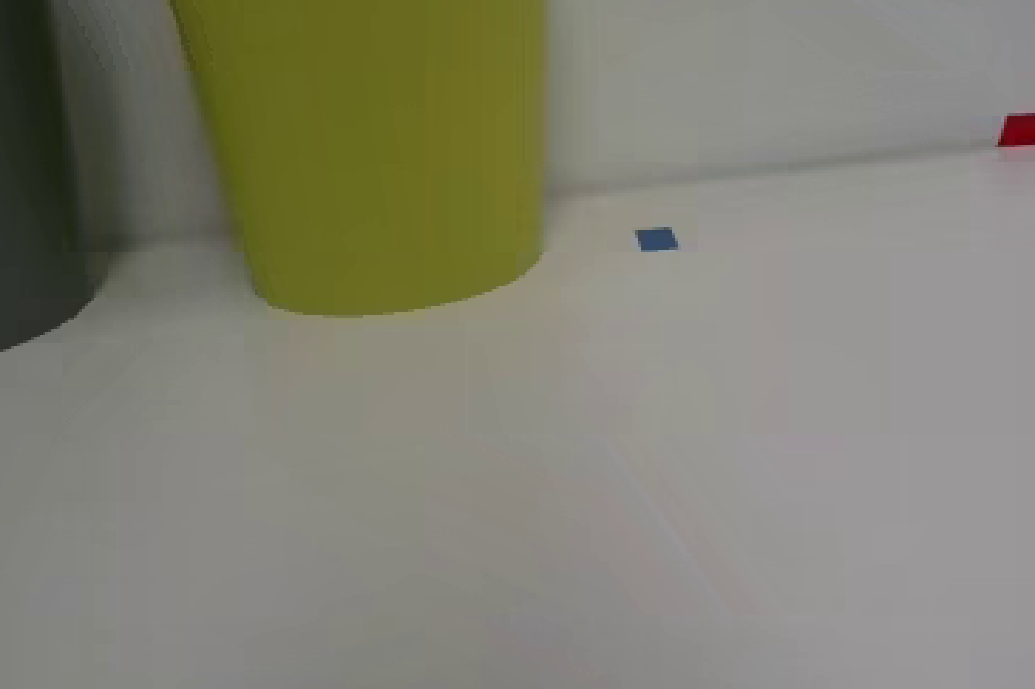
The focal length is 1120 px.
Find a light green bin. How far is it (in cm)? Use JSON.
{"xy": [358, 9], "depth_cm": 46.5}
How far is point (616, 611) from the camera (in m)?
0.30
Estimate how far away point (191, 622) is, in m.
0.33
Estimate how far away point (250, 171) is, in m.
0.53
